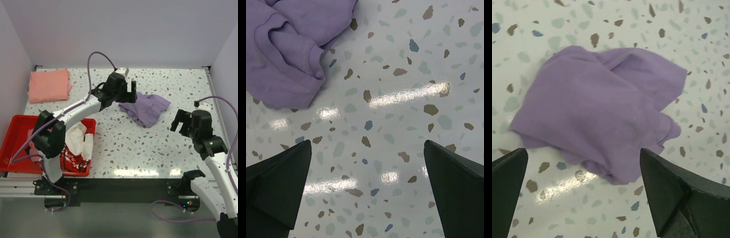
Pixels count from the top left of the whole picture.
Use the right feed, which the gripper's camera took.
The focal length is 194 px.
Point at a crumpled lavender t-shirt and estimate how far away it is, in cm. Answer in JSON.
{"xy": [599, 108], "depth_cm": 22.7}
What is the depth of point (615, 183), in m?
0.312
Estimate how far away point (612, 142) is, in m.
0.236
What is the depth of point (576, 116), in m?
0.229
